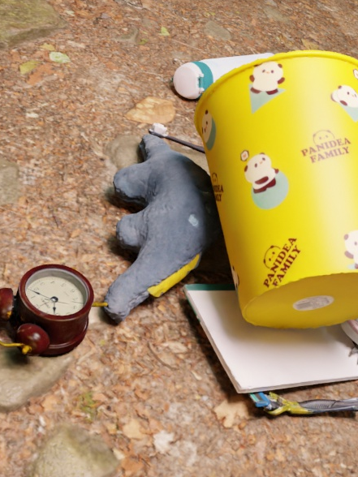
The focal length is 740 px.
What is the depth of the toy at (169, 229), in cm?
93.3
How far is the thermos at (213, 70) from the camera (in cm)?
129.4
